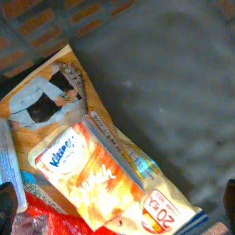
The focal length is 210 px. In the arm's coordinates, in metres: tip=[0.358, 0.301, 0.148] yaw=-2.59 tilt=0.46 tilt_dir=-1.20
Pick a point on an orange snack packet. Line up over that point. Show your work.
Orange snack packet: at (108, 173)
Going straight down, the gripper lands at: (113, 163)
Gap right in the picture ≈ -0.003 m
Gap up in the picture ≈ -0.007 m
Picture right, in the arm's axes = (cos(yaw), sin(yaw)) = (cos(-2.59), sin(-2.59)) = (-0.852, -0.524)
Picture up, in the arm's axes = (-sin(yaw), cos(yaw)) = (0.524, -0.852)
Move = gap right * picture right + gap up * picture up = -0.003 * (-0.852, -0.524) + (-0.007) * (0.524, -0.852) = (-0.001, 0.008) m
New position = tip + move = (0.358, 0.301) + (-0.001, 0.008) = (0.357, 0.309) m
Length of the move = sqrt((-0.001)^2 + 0.008^2) = 0.008 m
Lined up before the move (within 0.02 m)? 0.008 < 0.02, so yes
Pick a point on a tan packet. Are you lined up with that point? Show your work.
Tan packet: at (47, 91)
Going straight down, the gripper lands at: (113, 163)
Gap right in the picture ≈ -0.055 m
Gap up in the picture ≈ 0.055 m
Picture right, in the arm's axes = (cos(yaw), sin(yaw)) = (cos(-2.59), sin(-2.59)) = (-0.852, -0.524)
Picture up, in the arm's axes = (-sin(yaw), cos(yaw)) = (0.524, -0.852)
Move = gap right * picture right + gap up * picture up = -0.055 * (-0.852, -0.524) + 0.055 * (0.524, -0.852) = (0.076, -0.018) m
New position = tip + move = (0.358, 0.301) + (0.076, -0.018) = (0.434, 0.283) m
Length of the move = sqrt(0.076^2 + (-0.018)^2) = 0.078 m
Lined up (within 0.02 m)? 0.078 >= 0.02, so no
